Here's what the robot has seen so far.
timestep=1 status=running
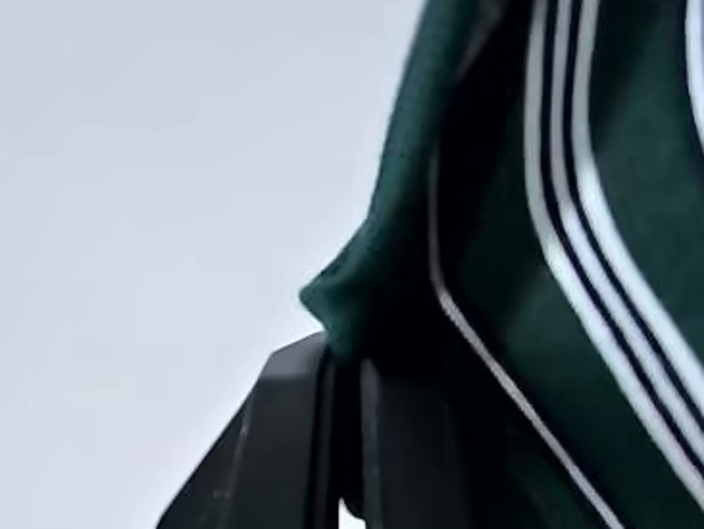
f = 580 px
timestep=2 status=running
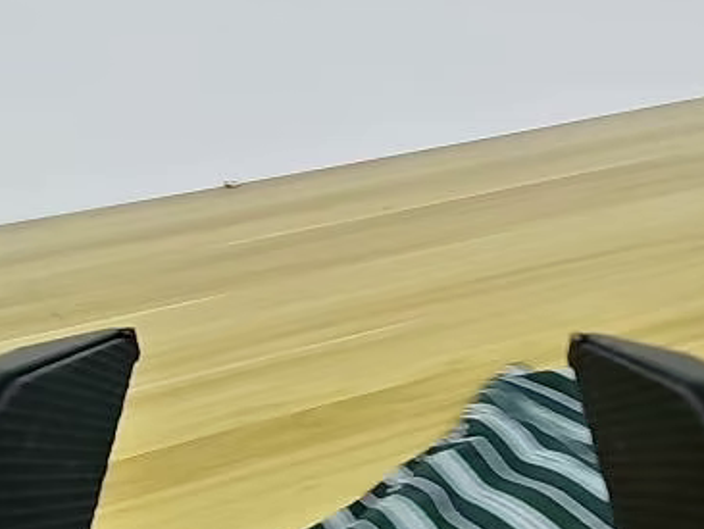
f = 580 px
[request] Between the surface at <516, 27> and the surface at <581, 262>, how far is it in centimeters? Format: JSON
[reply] {"estimate_cm": 44.6}
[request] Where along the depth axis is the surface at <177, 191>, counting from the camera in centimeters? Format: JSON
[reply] {"estimate_cm": 73.7}
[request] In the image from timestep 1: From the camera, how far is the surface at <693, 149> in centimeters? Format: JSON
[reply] {"estimate_cm": 10.8}
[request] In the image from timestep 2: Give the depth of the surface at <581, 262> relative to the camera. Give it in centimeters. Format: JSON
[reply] {"estimate_cm": 46.3}
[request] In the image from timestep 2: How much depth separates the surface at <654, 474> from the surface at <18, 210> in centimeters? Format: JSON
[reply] {"estimate_cm": 61.1}
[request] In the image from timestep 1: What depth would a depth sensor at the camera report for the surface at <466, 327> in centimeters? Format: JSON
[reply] {"estimate_cm": 9.3}
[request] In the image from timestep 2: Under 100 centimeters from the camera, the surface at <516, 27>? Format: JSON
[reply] {"estimate": true}
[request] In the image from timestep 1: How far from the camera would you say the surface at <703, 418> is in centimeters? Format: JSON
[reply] {"estimate_cm": 9.5}
